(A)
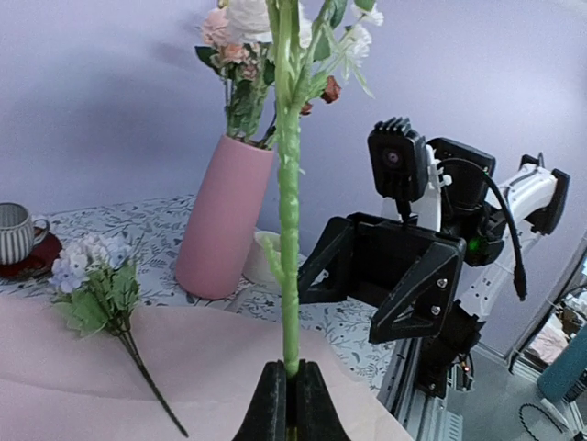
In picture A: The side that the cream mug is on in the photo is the left.
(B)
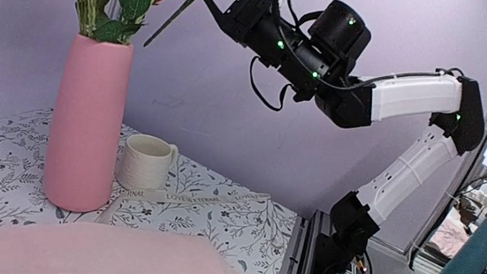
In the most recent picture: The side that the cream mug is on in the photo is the left.
